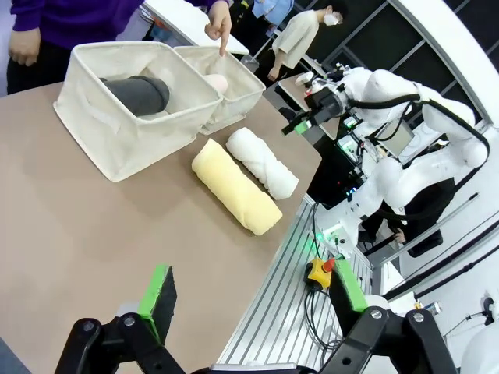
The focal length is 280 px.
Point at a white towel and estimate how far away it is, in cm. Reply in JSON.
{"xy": [246, 147], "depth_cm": 69.5}
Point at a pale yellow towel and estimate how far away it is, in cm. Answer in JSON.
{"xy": [253, 208], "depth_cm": 56.2}
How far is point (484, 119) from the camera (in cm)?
320.0
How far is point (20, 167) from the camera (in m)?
0.331
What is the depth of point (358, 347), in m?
0.083
